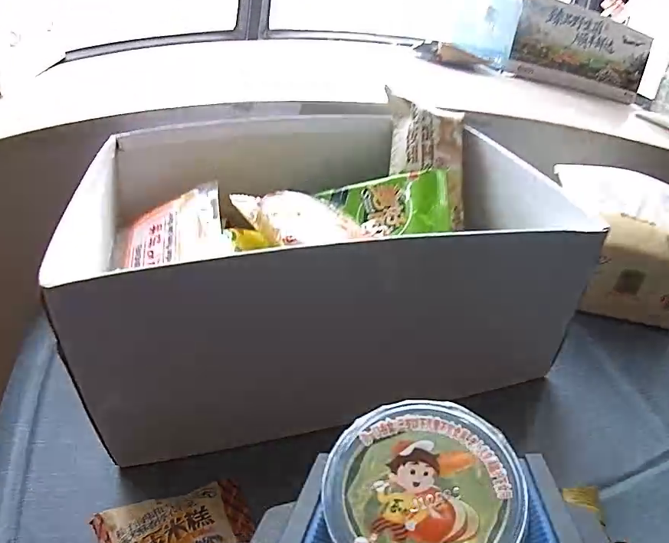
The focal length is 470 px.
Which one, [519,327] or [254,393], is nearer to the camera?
[254,393]

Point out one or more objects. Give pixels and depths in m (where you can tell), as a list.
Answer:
- round clear jelly cup (423, 534)
- white box (318, 342): 0.219 m
- small yellow wrapper (582, 495)
- tissue pack (644, 273): 0.329 m

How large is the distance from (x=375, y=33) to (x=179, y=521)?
36.64 inches

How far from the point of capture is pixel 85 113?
357 millimetres

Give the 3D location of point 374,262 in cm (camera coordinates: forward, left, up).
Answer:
(20.4, -1.7, 0.4)

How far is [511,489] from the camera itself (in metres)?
0.090

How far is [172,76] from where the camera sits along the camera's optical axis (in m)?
0.480

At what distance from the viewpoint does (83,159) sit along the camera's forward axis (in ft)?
1.172

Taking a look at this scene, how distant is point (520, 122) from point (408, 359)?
296mm

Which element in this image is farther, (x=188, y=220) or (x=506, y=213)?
(x=506, y=213)

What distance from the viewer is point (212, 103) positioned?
0.364 metres

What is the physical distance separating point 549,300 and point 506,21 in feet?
2.025

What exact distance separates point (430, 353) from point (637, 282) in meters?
0.221

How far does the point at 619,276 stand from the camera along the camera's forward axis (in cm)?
33.6

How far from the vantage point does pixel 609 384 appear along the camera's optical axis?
291 millimetres

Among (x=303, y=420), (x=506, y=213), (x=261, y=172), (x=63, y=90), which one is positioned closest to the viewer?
(x=303, y=420)

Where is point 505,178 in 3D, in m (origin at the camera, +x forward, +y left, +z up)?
(0.329, -0.123, 0.072)

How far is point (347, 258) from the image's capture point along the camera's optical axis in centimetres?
19.9
